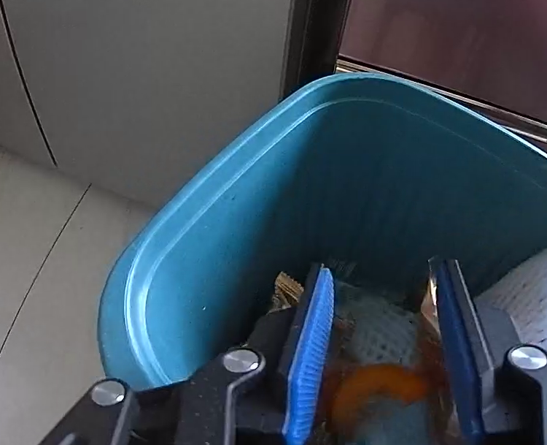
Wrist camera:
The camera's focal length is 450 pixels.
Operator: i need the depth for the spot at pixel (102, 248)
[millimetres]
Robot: 866 millimetres
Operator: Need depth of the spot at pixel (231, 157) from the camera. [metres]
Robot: 0.194 metres
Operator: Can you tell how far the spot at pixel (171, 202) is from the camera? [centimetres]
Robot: 17.9 centimetres
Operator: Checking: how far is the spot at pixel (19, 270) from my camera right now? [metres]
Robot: 0.822 metres
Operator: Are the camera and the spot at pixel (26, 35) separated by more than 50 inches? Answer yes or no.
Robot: no
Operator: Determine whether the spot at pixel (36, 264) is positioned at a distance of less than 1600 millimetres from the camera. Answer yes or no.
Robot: yes
